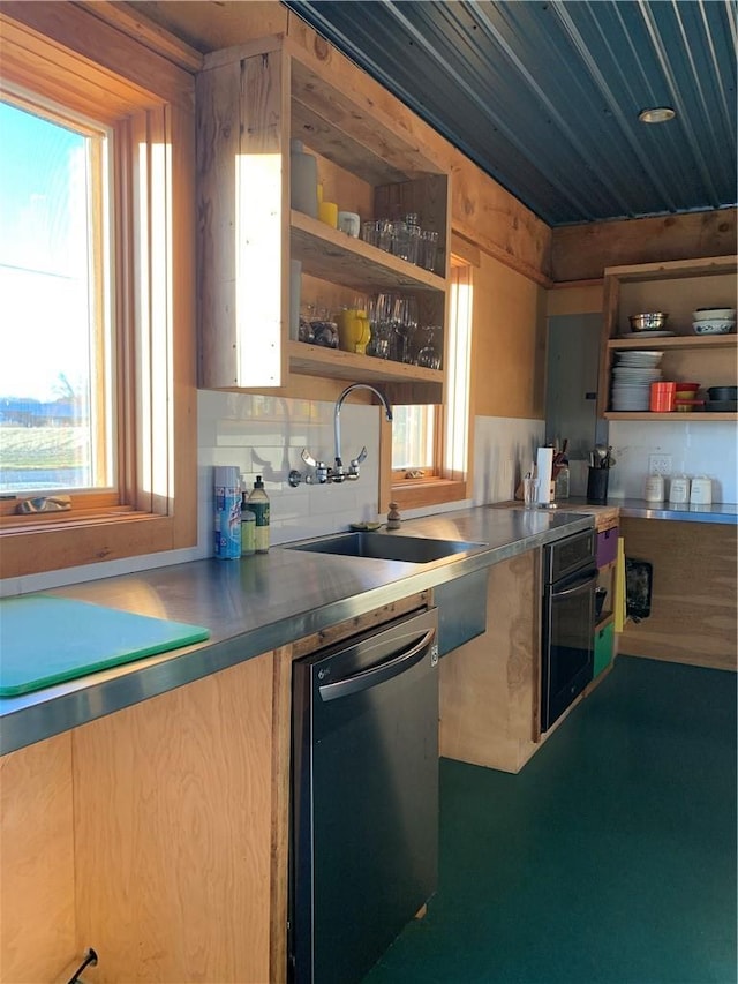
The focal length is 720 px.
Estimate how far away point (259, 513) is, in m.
2.113
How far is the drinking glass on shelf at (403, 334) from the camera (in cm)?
261.9
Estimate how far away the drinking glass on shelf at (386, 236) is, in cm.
244.1
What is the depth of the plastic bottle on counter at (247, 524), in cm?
207.8
